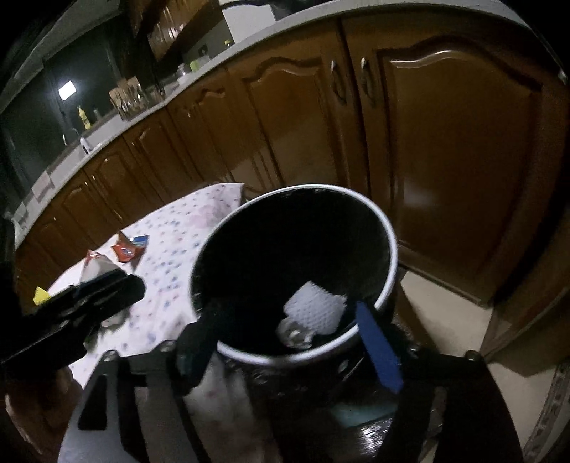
The depth gap between the spot at pixel (210, 216) and the farther spot at pixel (285, 59) is 6 cm.
The depth of the spot at pixel (112, 197) exceeds that of the spot at pixel (438, 287) by 48 cm.
The segment joining the spot at pixel (210, 216) and the spot at pixel (438, 287) has a length of 68 cm.
The camera is separated from the spot at pixel (465, 217) by 37 cm.
